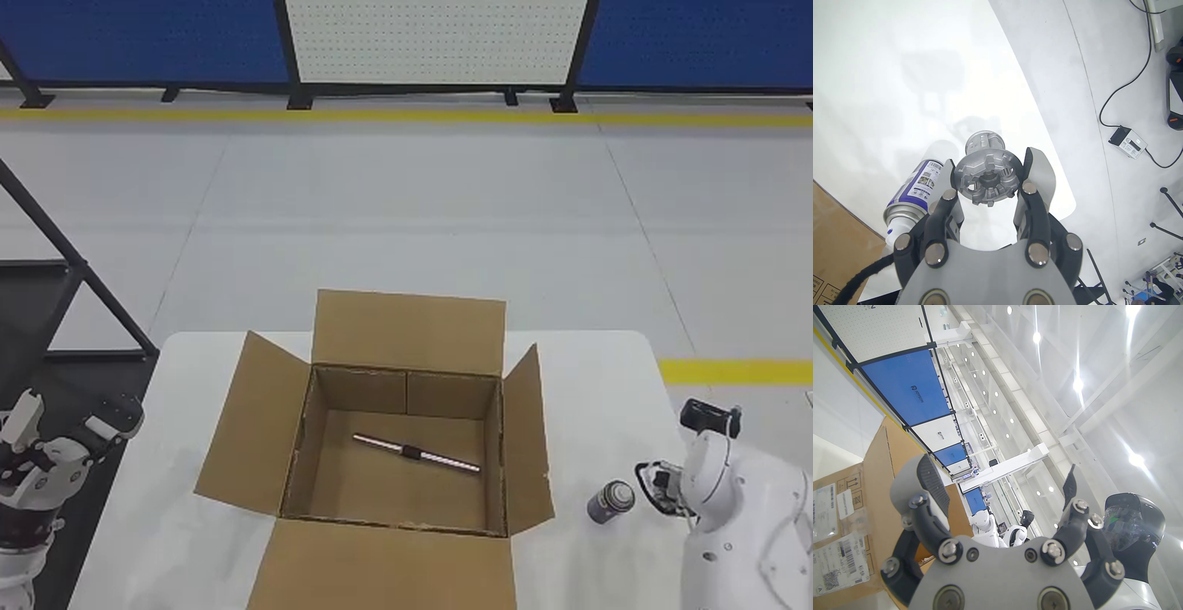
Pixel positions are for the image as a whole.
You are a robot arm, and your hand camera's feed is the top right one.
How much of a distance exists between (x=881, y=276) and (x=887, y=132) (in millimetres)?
385

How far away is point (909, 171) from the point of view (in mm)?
208

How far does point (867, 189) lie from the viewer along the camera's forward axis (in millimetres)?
214

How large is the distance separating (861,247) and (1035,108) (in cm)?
35.8

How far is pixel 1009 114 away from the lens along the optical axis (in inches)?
7.29

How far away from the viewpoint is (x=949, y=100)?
170 mm

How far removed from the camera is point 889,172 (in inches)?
8.07

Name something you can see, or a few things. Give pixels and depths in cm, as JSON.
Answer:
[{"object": "silver metal gear housing", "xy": [987, 179], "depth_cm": 11.0}, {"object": "power adapter", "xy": [1128, 143], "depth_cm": 89.1}]

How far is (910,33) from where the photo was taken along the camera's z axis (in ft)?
0.45

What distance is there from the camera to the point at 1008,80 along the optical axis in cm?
16.7

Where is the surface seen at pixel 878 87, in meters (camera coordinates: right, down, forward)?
(-0.136, -0.075, 0.156)

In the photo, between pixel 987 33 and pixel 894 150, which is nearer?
pixel 987 33

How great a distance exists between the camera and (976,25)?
0.459 feet

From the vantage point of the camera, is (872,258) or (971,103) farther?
(872,258)

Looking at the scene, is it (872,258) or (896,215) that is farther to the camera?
(872,258)

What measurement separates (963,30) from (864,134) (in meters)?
0.18

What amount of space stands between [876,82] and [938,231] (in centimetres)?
18.3

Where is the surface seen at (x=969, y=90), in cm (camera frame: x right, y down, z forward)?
(-3.0, -7.4, 16.7)
